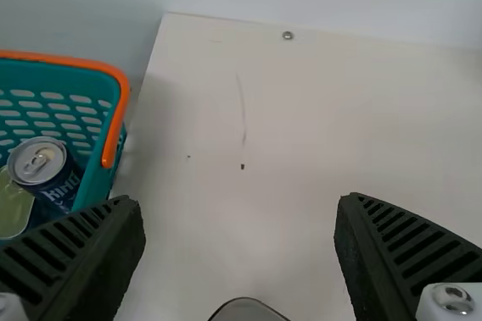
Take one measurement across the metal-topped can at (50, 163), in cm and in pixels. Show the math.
Actual size ≈ 5.5 cm
Endpoints: (34, 193), (62, 144)
Size in the image = √((62 − 34)² + (193 − 144)²) = 56 px
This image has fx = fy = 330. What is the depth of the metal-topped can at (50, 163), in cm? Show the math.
Depth = focal length × actual size ÷ size in the image = 330 × 5.5 ÷ 56 = 32.4 cm
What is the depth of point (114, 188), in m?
0.33
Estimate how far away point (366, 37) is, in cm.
46.1
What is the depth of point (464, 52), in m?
0.46
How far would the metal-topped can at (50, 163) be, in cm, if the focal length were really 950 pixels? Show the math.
Depth = focal length × actual size ÷ size in the image = 950 × 5.5 ÷ 56 = 93.3 cm
